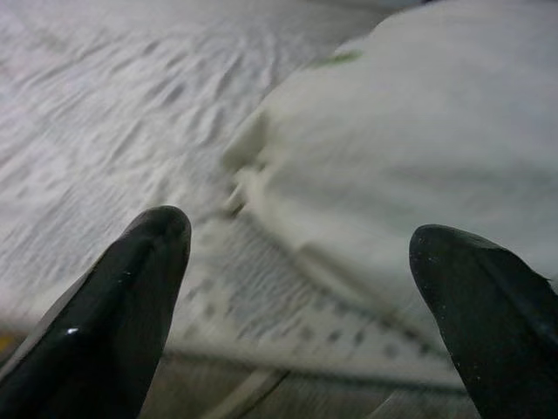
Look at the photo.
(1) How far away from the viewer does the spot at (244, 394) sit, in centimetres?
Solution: 20.0 cm.
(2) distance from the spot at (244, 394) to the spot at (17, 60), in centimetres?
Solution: 53.3 cm.
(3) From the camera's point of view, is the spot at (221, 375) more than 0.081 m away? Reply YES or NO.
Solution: YES.
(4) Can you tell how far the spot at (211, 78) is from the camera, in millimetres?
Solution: 526 mm.
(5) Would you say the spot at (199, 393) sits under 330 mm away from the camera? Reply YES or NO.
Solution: YES.
